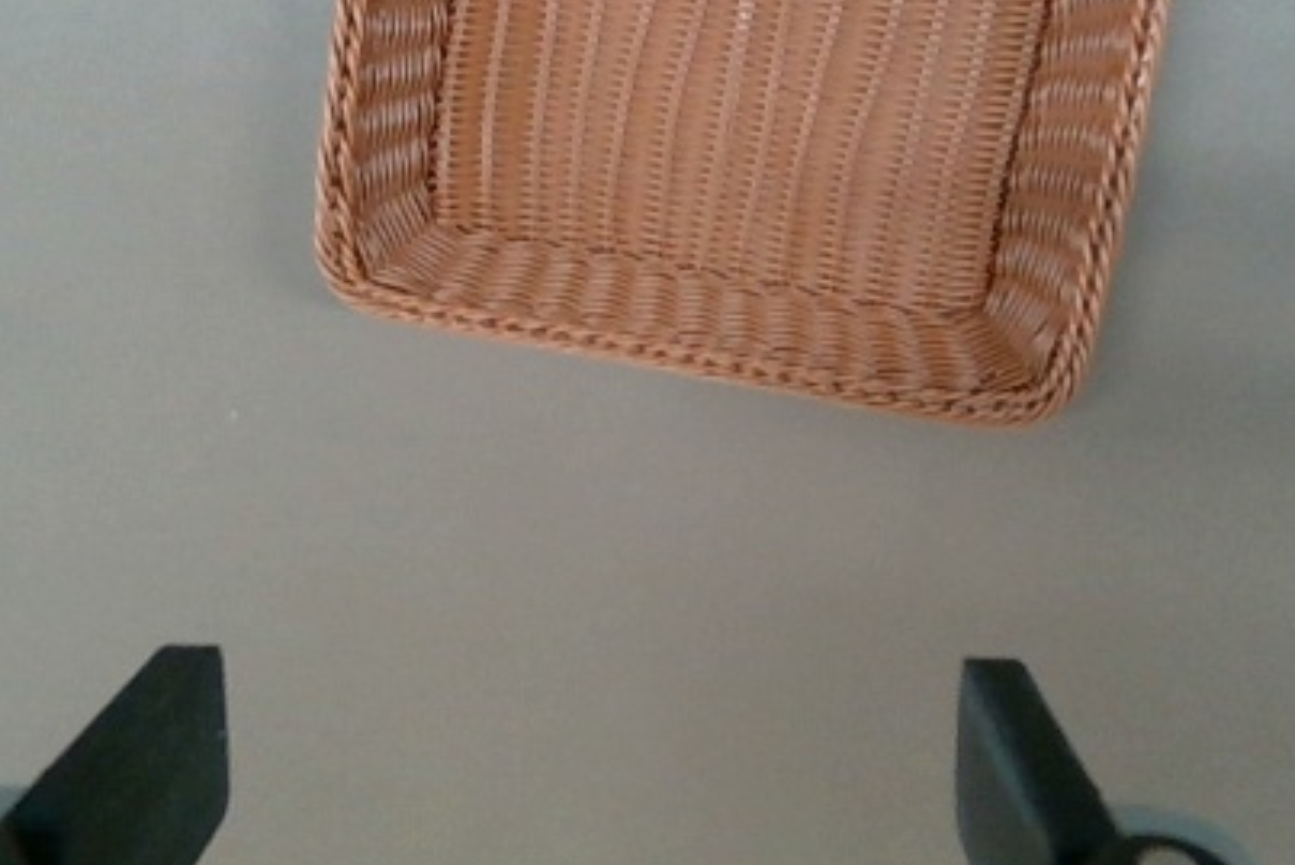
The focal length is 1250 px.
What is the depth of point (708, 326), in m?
0.57
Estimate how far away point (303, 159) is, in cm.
60.6
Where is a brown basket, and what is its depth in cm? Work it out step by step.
Pixel: (731, 81)
Endpoints: (340, 14), (1134, 158)
Size in the image = √((1134 - 340)² + (158 - 14)²) = 807 px
True size ≈ 34.3 cm
Distance = focal length · true size / size in the image = 1250 · 34.3 / 807 = 53.1 cm
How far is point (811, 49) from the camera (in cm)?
58.2
